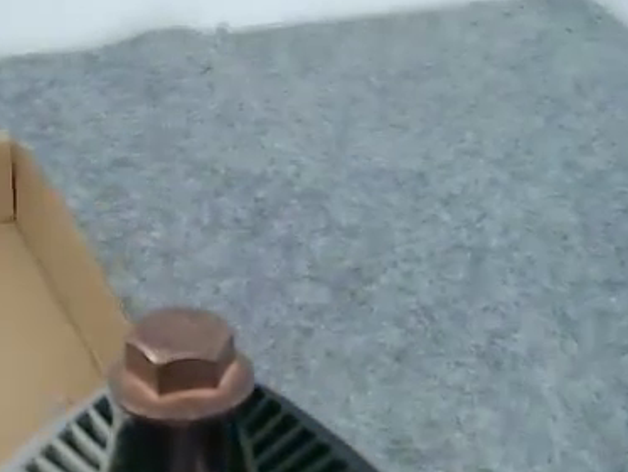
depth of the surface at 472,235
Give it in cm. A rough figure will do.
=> 47
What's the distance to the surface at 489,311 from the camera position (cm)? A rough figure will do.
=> 43
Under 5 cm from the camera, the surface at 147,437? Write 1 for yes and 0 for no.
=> 0
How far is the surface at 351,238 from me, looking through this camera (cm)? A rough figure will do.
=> 43
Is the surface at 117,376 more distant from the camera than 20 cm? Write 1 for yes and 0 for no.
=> 0
